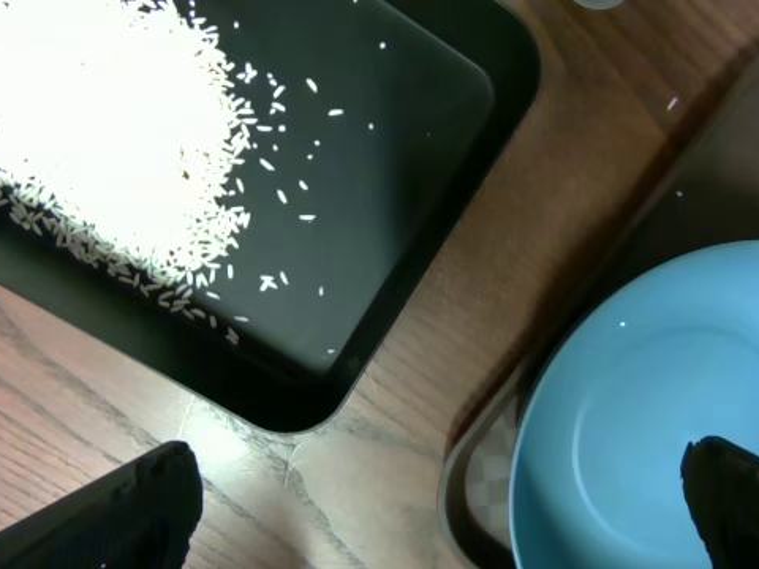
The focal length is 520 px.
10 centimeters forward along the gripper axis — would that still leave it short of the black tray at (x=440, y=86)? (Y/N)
Y
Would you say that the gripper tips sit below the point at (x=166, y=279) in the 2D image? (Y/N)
Y
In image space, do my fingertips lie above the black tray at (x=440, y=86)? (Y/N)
N
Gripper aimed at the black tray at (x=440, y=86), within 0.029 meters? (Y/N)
N
